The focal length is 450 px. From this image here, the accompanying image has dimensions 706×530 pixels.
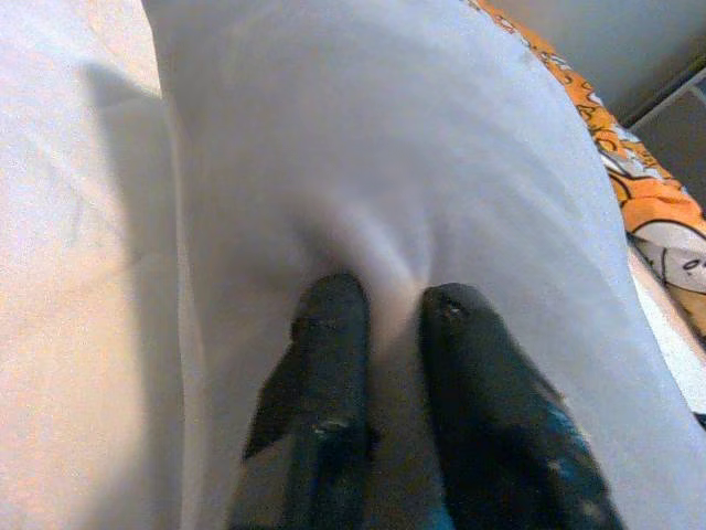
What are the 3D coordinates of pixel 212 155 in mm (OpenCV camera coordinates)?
(-45, -33, 138)

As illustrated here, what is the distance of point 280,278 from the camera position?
108mm

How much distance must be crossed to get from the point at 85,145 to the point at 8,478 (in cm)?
15.0

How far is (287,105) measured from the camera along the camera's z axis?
0.415ft

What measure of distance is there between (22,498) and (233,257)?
9.7cm

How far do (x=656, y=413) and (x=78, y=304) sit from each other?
190 millimetres

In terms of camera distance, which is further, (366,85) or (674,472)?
(366,85)

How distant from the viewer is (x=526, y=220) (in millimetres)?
119

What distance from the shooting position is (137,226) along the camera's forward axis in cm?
20.7

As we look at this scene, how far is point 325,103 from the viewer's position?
124mm

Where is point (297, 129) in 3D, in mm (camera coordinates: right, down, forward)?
(-17, -36, 120)

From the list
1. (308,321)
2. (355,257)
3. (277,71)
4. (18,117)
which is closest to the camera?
(308,321)

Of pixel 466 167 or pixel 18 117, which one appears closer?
pixel 466 167

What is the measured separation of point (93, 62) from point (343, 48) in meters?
0.19

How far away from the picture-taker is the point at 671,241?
0.76 meters

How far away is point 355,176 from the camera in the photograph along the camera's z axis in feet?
0.36

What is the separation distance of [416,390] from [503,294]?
37 millimetres

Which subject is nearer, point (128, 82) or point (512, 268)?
point (512, 268)

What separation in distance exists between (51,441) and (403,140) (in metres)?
0.14

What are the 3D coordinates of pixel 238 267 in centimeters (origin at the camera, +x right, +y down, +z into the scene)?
(-3.1, 0.1, 11.7)

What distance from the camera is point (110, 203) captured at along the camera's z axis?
20.7 centimetres

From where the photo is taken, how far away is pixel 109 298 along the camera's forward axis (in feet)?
0.59

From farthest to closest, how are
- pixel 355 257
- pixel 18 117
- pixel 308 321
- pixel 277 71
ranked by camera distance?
pixel 18 117
pixel 277 71
pixel 355 257
pixel 308 321
